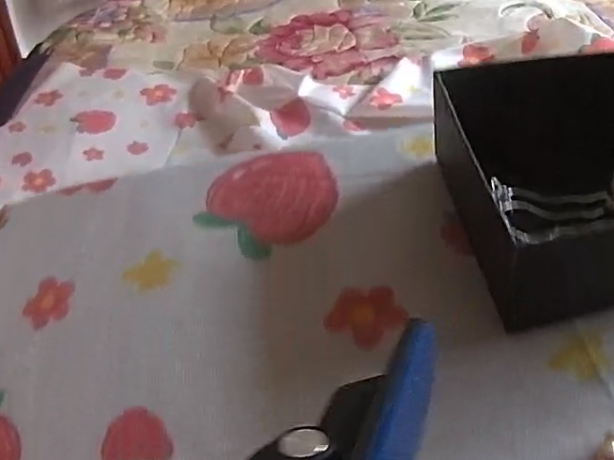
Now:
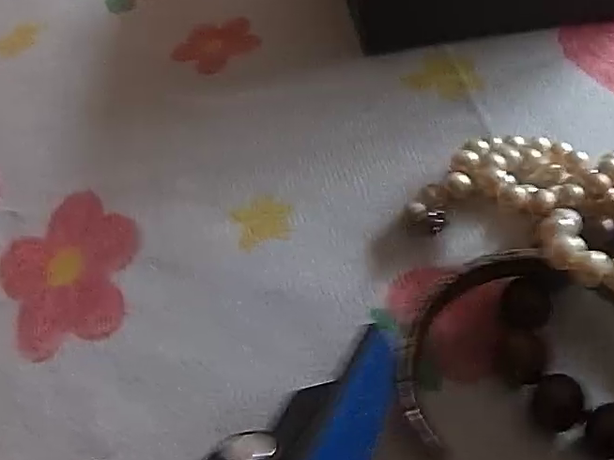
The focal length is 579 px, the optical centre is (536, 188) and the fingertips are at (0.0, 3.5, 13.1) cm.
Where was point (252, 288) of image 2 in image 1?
out of view
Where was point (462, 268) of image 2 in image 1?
out of view
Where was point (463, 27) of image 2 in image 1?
[590, 307]
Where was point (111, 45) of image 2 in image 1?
[255, 298]
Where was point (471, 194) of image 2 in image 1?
out of view
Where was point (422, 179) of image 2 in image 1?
out of view
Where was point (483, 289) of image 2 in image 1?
out of view
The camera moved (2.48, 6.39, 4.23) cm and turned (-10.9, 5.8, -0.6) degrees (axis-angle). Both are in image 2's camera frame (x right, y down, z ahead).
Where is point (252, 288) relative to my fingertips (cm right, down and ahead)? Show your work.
In image 1: out of view, so can't triangulate
Depth: about 13.8 cm
Right of the camera: about -7.5 cm
Down from the camera: about 2.6 cm
Offset = (right, down, depth) - fingertips = (-7.5, 2.6, 13.8) - (0.0, 3.5, 13.1) = (-7.5, -0.9, 0.7) cm
If I closed now, would that point be between the fingertips? no
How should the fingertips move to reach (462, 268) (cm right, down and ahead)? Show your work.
In image 1: out of view, so can't triangulate
Depth: about 14.6 cm
Right of the camera = (x - centre x) * depth / focal length = (462 - 536) * 14.6 / 579 = -1.9 cm
Down from the camera = (y - centre y) * depth / focal length = (268 - 188) * 14.6 / 579 = 2.0 cm
Offset = (right, down, depth) - fingertips = (-1.9, 2.0, 14.6) - (0.0, 3.5, 13.1) = (-1.9, -1.5, 1.5) cm
If I closed now, would that point be between the fingertips? no
